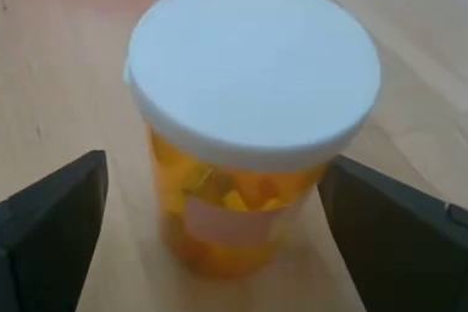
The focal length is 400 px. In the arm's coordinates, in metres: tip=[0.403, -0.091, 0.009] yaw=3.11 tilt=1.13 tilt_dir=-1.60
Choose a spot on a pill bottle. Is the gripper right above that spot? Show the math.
Pill bottle: pixel (252, 122)
Going straight down, the gripper lands at: (216, 176)
Error right in the picture ≈ 0.002 m
Error up in the picture ≈ -0.021 m, ignoring height (the point only appears above the landing spot because of the viewpoint)
Picture right, in the arm's axes = (cos(yaw), sin(yaw)) = (cos(3.11), sin(3.11)) = (-1.000, 0.032)
Picture up, in the arm's axes = (-sin(yaw), cos(yaw)) = (-0.032, -1.000)
Move = error right × picture right + error up × picture up = 0.002 × (-1.000, 0.032) + (-0.021) × (-0.032, -1.000) = (-0.001, 0.021) m
Target = tip + move = (0.403, -0.091) + (-0.001, 0.021) = (0.402, -0.070) m
Length of the move = √((-0.001)² + 0.021²) = 0.021 m
Lined up (within 0.02 m)? 0.021 ≥ 0.02, so no
